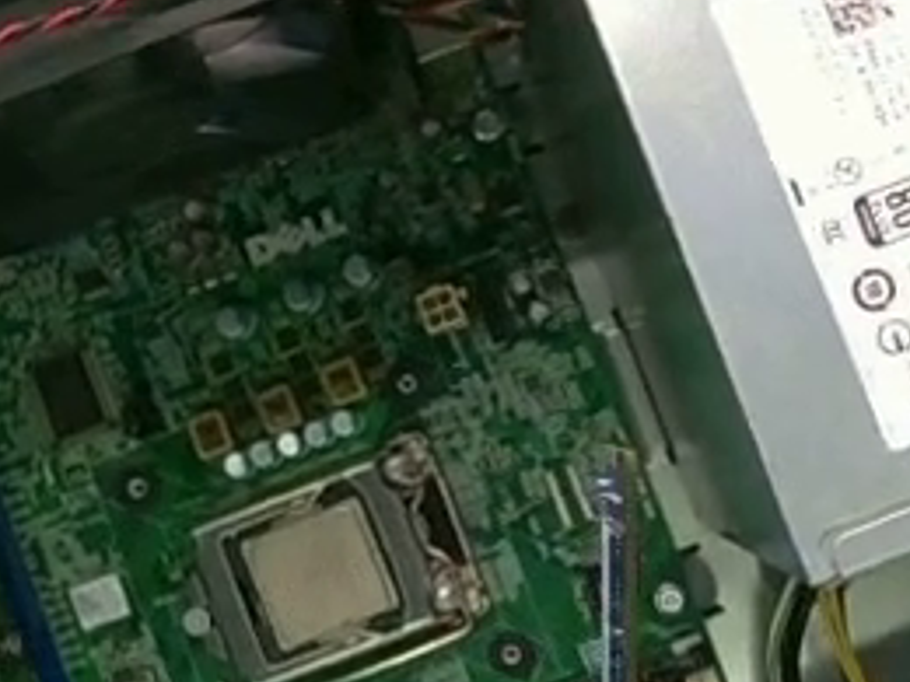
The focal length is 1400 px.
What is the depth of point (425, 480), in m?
0.356
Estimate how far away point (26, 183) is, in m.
0.269
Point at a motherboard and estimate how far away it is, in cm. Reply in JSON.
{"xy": [138, 561], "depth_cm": 35.8}
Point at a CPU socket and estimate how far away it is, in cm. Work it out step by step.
Pixel: (341, 578)
Edges: (214, 624), (461, 526)
Apparent size = sqrt((461 - 214)**2 + (624 - 526)**2) = 266 px
Real size ~ 6.8 cm
Depth = focal length * real size / apparent size = 1400 * 6.8 / 266 = 35.8 cm
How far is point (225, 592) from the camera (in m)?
0.354
